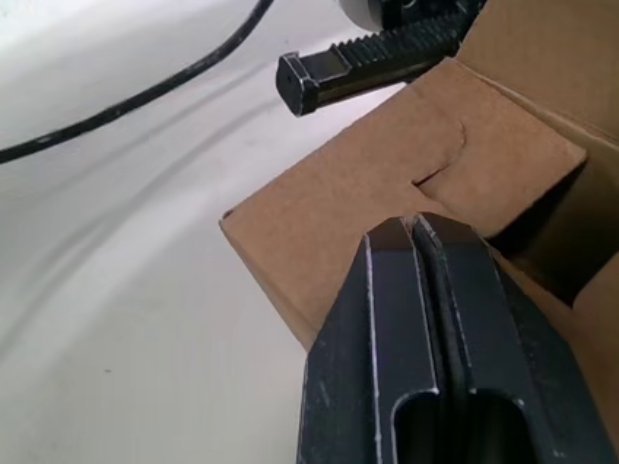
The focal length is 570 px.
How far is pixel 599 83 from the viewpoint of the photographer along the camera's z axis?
0.10 m

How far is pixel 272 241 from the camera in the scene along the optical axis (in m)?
0.12

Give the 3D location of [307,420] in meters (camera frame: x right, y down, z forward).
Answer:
(0.000, 0.020, 0.061)

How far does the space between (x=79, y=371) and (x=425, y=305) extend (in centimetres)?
15.8

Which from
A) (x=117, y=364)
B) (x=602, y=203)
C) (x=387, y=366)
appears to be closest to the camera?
(x=387, y=366)

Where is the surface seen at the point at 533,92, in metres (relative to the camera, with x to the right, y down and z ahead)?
(0.047, -0.029, 0.116)

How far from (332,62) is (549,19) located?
0.05 m

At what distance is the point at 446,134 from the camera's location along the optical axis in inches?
4.73

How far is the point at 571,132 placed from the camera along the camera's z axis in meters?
0.11

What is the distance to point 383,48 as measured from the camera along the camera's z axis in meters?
0.14

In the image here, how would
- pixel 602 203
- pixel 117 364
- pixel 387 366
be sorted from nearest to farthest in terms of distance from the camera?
pixel 387 366
pixel 602 203
pixel 117 364

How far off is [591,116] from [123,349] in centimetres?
15.8

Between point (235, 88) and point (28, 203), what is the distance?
0.333 ft

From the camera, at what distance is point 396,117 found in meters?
0.13

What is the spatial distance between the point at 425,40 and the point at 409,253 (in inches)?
3.27

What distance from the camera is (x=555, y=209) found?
0.12 metres

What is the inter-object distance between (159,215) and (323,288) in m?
0.14

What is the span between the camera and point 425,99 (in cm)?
12.7

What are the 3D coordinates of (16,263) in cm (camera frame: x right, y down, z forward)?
(-11.3, 1.2, 23.4)

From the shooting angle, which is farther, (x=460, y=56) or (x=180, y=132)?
(x=180, y=132)

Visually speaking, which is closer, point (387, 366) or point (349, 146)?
point (387, 366)

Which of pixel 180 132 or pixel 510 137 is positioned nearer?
pixel 510 137

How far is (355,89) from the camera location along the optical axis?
5.31 inches
